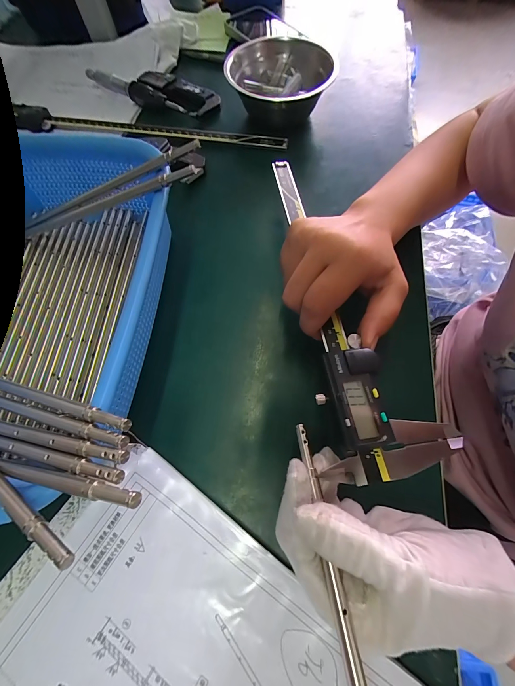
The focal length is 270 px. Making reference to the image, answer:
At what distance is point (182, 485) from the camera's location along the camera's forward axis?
19.9 centimetres

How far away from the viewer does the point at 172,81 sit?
1.144 feet

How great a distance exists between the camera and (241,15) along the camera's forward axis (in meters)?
0.416

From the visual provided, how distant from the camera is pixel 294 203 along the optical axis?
0.805 ft

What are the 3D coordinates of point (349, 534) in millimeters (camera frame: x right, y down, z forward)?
(43, 89, 127)

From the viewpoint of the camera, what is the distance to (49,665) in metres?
0.164

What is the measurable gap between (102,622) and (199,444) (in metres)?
0.117

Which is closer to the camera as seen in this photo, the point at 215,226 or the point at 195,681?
the point at 195,681

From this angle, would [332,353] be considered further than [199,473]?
No

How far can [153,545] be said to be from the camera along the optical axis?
0.186 metres

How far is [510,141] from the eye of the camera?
194 mm

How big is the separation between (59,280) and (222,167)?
0.213 metres

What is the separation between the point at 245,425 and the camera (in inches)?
8.63

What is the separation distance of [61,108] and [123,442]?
47.2cm

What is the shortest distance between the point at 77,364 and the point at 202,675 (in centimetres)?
22.2

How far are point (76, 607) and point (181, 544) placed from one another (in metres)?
0.071

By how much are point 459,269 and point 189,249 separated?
23.86 inches

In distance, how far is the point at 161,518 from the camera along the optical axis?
19.1cm

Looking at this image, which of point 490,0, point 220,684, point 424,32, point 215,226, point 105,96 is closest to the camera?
point 220,684

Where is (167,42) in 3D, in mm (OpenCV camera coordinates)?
(-120, -400, 364)

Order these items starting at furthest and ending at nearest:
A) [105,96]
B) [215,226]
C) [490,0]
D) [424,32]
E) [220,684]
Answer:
[490,0] > [424,32] > [105,96] > [215,226] > [220,684]

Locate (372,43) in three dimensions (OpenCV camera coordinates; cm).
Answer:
(27.7, -71.9, 65.7)
